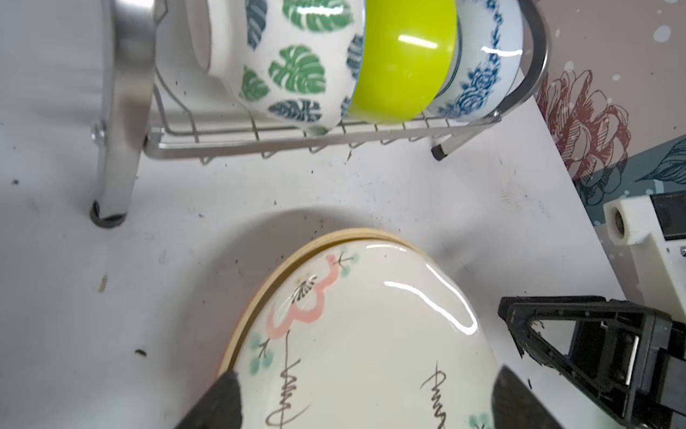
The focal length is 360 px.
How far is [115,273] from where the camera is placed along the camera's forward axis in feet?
0.65

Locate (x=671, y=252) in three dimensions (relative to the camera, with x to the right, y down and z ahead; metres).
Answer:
(0.219, 0.023, 0.233)

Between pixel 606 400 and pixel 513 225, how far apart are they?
246mm

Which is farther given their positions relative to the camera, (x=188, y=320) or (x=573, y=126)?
(x=573, y=126)

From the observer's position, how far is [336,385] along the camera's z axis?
222mm

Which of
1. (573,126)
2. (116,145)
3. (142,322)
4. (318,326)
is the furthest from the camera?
(573,126)

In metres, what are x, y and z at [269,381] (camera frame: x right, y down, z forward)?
(-0.036, 0.077, 0.196)

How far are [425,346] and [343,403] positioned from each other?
0.233 feet

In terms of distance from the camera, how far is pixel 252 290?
0.776 ft

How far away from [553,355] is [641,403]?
4.9cm

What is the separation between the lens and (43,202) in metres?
0.19

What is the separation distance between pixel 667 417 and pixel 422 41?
0.786 feet

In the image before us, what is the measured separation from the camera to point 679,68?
525 millimetres

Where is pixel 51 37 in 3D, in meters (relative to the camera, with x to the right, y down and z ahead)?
(-0.167, -0.097, 0.212)

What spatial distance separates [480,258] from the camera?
384 mm

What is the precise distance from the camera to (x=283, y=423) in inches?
7.78

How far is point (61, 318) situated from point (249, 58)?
0.14m

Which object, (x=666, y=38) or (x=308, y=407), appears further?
(x=666, y=38)

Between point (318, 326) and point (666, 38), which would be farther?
point (666, 38)

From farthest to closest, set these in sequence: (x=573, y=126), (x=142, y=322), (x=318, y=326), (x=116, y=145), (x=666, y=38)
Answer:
1. (x=573, y=126)
2. (x=666, y=38)
3. (x=318, y=326)
4. (x=142, y=322)
5. (x=116, y=145)

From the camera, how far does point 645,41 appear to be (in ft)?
1.80

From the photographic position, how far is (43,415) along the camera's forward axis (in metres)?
0.17

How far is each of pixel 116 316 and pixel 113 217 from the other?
0.05 m
